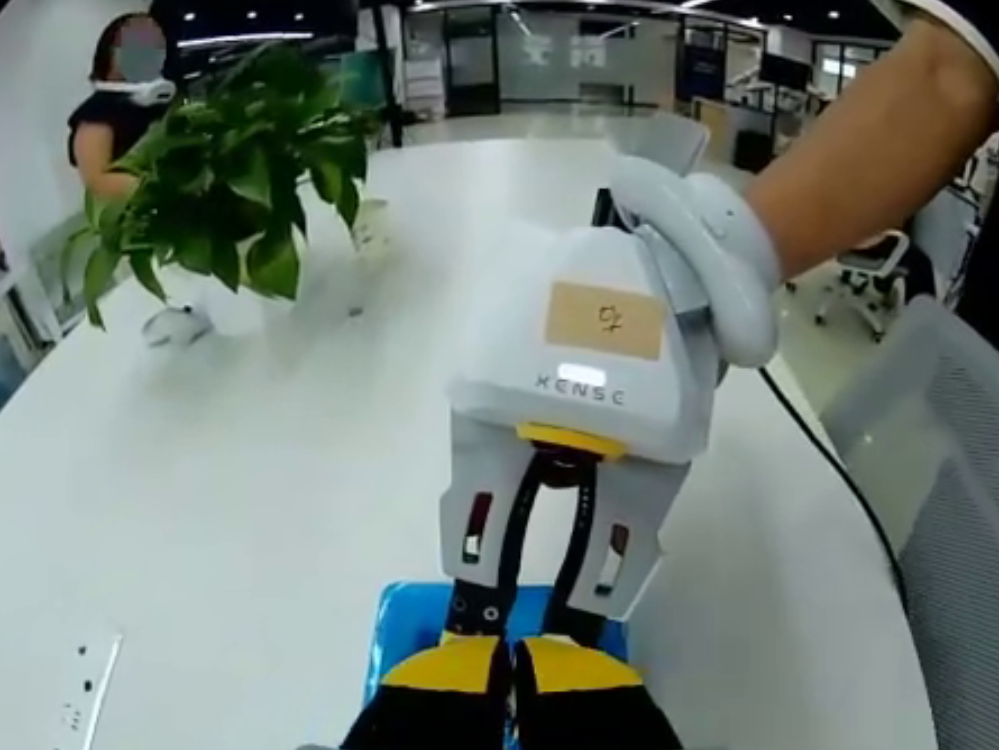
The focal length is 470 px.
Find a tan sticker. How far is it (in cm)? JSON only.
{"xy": [600, 319], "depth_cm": 10.6}
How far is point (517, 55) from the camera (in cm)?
479.4
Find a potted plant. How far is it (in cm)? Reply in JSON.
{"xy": [221, 165], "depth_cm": 32.5}
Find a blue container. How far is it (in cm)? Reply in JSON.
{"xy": [420, 618], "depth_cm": 24.2}
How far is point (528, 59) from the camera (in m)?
4.833
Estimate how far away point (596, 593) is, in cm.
16.1
